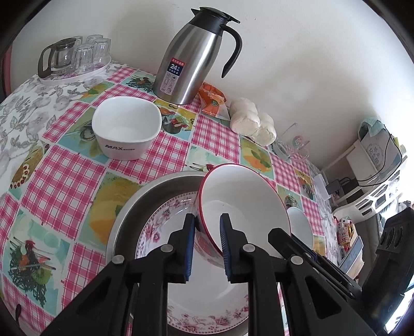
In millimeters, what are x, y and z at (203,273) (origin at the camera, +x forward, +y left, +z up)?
(179, 3, -123)

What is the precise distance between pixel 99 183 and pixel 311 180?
664 millimetres

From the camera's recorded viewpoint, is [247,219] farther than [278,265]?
Yes

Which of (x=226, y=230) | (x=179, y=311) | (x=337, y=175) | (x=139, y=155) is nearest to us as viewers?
(x=226, y=230)

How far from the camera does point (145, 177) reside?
24.0cm

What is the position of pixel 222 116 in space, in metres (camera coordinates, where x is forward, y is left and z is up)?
(0.413, -0.045, 0.170)

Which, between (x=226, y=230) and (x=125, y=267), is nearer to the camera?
(x=125, y=267)

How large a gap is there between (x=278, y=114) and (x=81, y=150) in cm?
62.6

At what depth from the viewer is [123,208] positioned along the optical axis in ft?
0.468

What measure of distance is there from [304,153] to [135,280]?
20.67 inches

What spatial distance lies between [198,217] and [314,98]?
0.631 meters

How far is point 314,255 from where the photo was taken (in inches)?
4.65

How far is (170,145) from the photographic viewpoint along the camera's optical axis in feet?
0.980

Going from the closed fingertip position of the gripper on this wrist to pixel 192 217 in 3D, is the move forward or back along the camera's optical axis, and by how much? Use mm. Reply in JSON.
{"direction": "back", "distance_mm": 18}

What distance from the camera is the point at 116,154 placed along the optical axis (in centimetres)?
20.8

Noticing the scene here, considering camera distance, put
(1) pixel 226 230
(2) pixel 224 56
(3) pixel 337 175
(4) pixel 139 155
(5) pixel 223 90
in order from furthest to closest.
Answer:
(3) pixel 337 175 > (5) pixel 223 90 > (2) pixel 224 56 > (4) pixel 139 155 > (1) pixel 226 230

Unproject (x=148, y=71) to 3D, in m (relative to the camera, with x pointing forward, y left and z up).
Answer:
(0.430, 0.199, 0.366)

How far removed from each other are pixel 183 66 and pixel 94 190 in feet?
1.029

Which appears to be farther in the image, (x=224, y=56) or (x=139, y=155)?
(x=224, y=56)

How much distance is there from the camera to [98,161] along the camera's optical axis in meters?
0.211

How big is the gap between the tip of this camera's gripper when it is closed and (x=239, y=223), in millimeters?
66

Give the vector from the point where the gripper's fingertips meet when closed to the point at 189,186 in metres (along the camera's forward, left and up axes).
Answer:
(0.068, 0.021, 0.024)

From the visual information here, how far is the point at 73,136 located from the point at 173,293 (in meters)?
0.294

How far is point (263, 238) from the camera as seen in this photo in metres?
0.162

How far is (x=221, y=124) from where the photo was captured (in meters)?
0.421

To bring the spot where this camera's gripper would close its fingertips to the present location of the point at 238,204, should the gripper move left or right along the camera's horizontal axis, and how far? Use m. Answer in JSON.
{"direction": "right", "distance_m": 0.038}

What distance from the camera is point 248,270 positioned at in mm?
66
